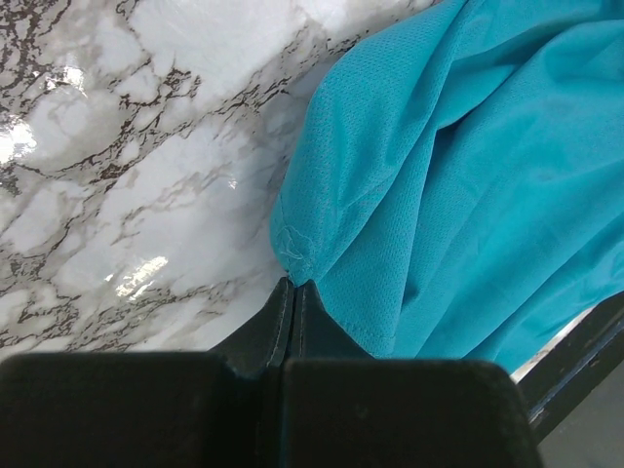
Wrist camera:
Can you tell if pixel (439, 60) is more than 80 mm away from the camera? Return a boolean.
true
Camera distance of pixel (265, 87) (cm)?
approx. 15.2 cm
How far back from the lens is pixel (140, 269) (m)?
approx. 0.160 m
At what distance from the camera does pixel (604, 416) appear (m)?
approx. 0.459 m
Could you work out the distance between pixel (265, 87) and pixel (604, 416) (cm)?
approx. 55.6 cm
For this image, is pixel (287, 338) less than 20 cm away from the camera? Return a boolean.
true
